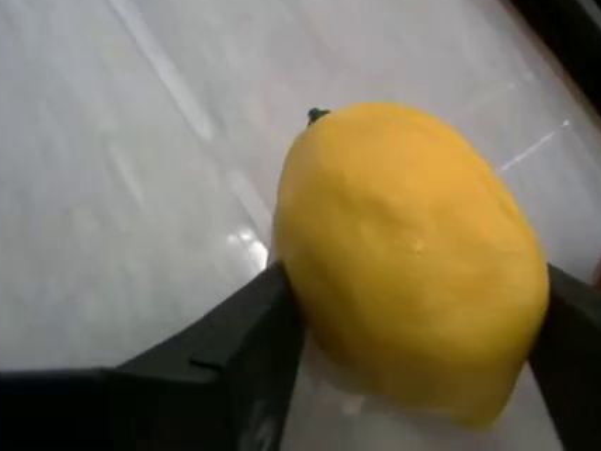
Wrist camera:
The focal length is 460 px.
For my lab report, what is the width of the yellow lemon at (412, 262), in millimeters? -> 56 millimeters.
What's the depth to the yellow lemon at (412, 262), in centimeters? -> 7.9 centimeters.
